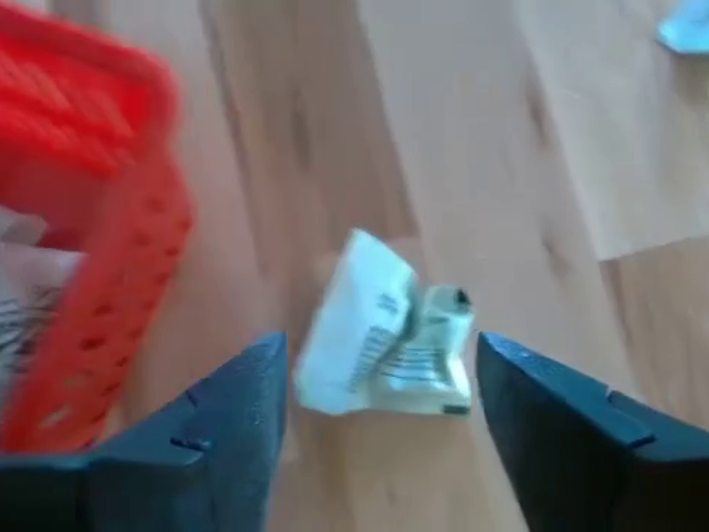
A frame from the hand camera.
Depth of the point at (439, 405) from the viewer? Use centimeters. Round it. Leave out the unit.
12
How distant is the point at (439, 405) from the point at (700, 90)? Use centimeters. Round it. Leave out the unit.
11
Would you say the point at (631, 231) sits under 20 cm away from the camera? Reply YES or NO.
YES
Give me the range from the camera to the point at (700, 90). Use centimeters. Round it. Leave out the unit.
14
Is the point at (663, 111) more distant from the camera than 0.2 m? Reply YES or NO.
NO
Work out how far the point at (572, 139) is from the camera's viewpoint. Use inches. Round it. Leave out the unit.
5
